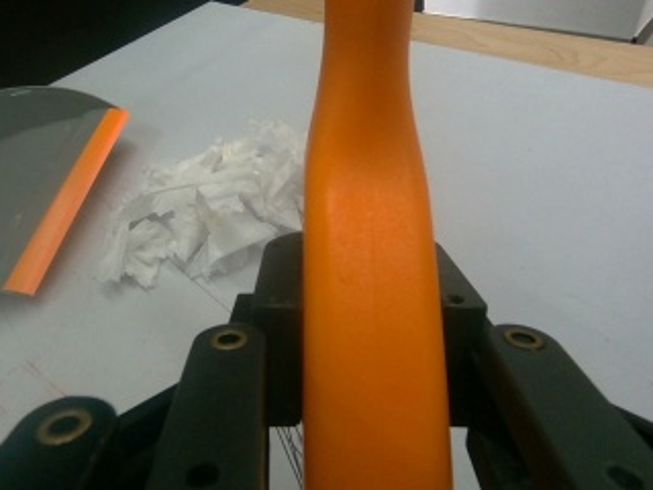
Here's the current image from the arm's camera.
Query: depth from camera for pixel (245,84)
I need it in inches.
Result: 16.0in
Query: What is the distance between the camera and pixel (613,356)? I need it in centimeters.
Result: 19.6cm
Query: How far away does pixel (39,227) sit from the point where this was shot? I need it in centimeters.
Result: 28.4cm
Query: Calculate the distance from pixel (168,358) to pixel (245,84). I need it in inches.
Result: 10.8in
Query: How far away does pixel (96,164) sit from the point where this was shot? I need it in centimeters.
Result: 31.3cm
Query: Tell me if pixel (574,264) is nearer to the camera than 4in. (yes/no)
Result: No
